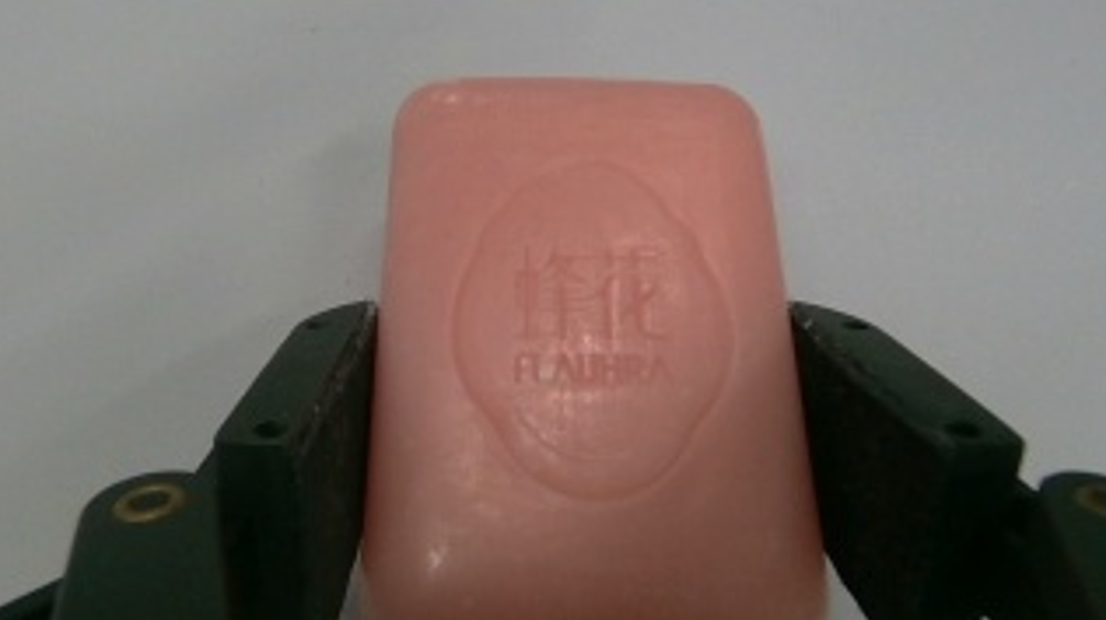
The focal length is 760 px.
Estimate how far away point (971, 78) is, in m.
0.15
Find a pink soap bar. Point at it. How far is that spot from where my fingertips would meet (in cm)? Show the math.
Where the fingertips would meet: pixel (562, 366), depth ≈ 11.4 cm
Pink soap bar: pixel (593, 541), depth ≈ 7.4 cm
Forward = object depth - fingertip depth = 7.4 - 11.4 = -4.0 cm
Right of the fingertips ≈ 0.0 cm
Down from the fingertips ≈ 1.5 cm
Straight-line distance = √(forward² + right² + down²) = √((-4.0)² + 0.0² + 1.5²) = 4.3 cm
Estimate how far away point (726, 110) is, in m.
0.09
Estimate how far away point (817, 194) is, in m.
0.13
